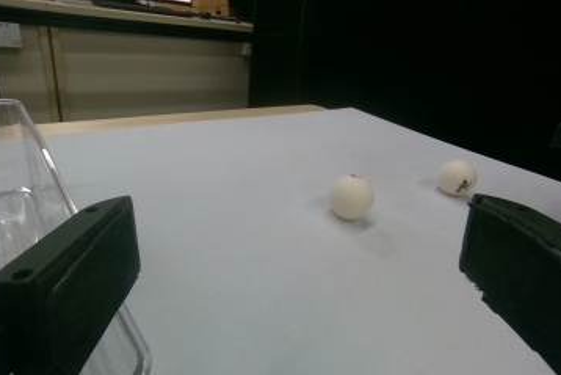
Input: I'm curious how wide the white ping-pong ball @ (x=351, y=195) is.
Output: About 36 mm, judging by the image.
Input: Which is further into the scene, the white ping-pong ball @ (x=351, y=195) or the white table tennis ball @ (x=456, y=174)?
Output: The white table tennis ball, it's more distant.
